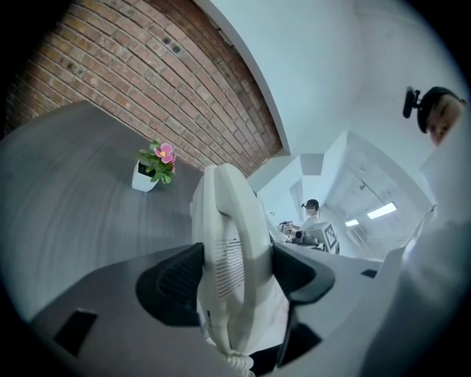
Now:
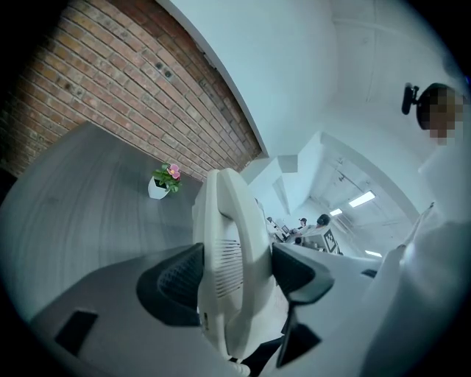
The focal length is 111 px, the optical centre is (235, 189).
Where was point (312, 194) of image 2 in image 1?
[328, 202]
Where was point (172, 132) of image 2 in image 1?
[178, 115]
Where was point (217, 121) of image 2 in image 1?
[232, 105]
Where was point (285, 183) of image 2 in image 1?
[304, 188]
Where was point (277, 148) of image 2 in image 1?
[300, 145]
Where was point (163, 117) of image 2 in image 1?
[168, 97]
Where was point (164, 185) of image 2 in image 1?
[152, 173]
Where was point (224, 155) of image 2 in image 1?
[238, 148]
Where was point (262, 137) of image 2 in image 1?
[285, 129]
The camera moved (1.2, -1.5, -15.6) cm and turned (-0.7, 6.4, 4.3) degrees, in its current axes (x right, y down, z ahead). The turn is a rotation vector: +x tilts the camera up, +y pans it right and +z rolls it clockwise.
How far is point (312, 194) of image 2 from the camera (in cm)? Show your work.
In image 1: (328, 202)
Lens distortion: too large to triangulate
Depth: about 464.6 cm
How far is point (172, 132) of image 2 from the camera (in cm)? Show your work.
In image 1: (178, 115)
Lens distortion: too large to triangulate
Depth: about 61.0 cm
